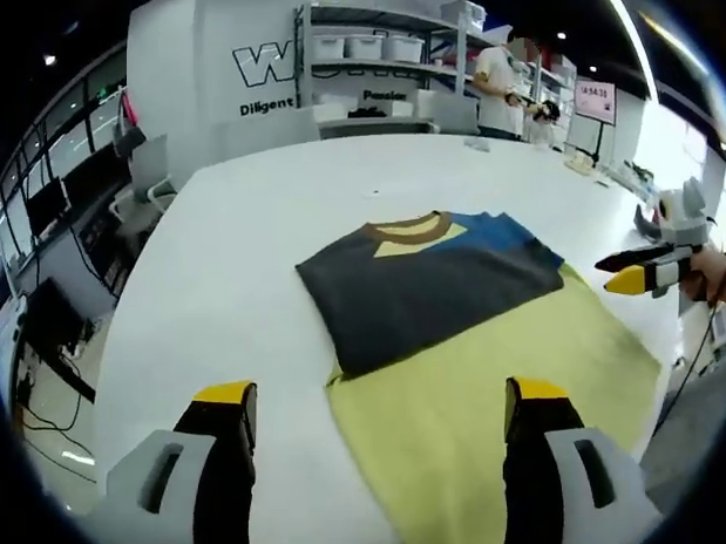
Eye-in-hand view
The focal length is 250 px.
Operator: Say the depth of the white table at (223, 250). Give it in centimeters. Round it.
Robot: 33 cm
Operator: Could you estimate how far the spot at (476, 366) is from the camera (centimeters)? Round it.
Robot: 19 cm
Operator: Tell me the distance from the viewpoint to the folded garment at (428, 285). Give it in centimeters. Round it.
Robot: 26 cm
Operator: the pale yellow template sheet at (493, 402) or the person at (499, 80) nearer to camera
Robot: The pale yellow template sheet
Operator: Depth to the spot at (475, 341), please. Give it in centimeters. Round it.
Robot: 21 cm
